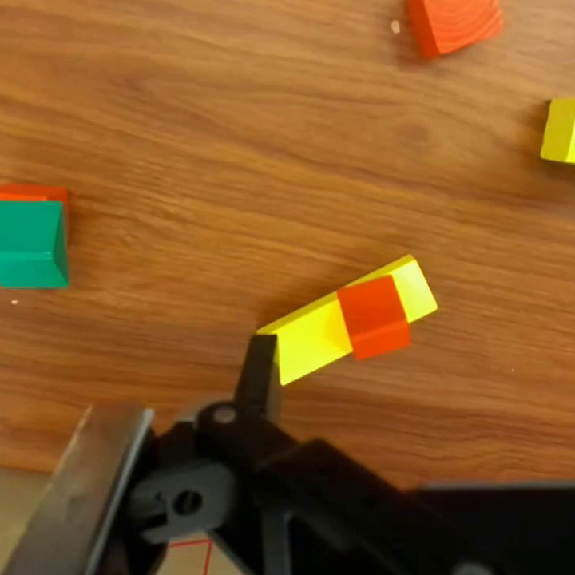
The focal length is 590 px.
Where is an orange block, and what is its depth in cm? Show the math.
Location: (370, 300)
Opposite edges: (364, 283), (384, 352)
Span in the image = √((384 - 364)² + (352 - 283)²) = 72 px
Real span ≈ 3.5 cm
Depth = focal length · real span / span in the image = 590 · 3.5 / 72 = 28.7 cm
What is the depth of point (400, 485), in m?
0.353
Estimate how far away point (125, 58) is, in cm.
27.0
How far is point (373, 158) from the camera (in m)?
0.290
